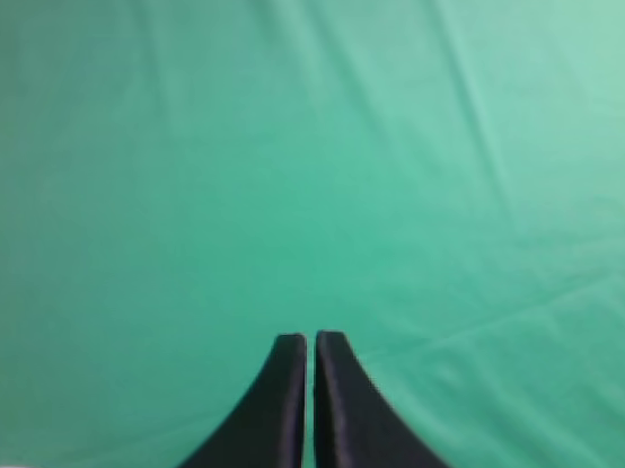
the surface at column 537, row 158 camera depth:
42 cm.
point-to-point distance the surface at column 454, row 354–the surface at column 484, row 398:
3 cm.
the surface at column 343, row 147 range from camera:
38 cm.
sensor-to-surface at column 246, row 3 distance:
39 cm.
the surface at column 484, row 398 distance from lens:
36 cm.
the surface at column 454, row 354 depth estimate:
36 cm.
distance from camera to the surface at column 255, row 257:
34 cm.
